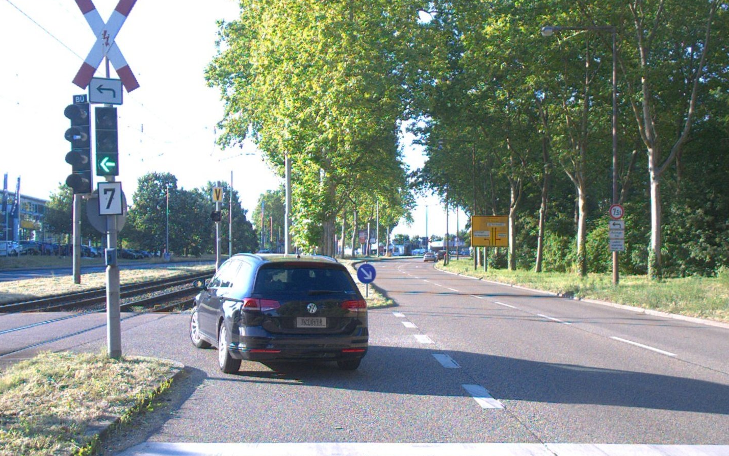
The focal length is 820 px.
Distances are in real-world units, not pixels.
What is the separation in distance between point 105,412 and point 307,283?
3004mm

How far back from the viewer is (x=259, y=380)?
960cm

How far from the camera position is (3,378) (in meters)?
9.02

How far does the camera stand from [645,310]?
24669 millimetres

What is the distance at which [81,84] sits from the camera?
10071 millimetres

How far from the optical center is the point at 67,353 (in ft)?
38.9

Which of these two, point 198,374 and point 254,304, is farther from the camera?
point 198,374

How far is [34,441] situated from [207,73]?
2048 inches

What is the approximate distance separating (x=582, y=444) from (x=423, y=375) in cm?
376

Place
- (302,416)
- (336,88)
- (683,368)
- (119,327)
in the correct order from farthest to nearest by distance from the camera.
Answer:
(336,88) > (119,327) > (683,368) > (302,416)

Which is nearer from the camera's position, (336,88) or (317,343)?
(317,343)

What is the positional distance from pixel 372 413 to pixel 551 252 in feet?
212

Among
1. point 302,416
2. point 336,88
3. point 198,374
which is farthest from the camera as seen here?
point 336,88

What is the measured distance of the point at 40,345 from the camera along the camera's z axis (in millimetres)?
13510

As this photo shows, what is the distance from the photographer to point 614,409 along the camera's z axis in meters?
8.26

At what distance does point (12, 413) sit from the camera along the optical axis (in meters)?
6.99

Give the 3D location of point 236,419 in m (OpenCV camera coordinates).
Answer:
(-1.18, 1.69, 7.57)

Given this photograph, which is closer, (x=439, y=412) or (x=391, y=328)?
(x=439, y=412)

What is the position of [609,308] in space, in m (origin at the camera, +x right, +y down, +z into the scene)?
(7.61, 2.38, 25.62)

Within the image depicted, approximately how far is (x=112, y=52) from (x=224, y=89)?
154ft

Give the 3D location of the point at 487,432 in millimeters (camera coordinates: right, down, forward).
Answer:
(1067, 1697, 7152)

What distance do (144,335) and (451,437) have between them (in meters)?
9.17

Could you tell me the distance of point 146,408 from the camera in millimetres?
7660
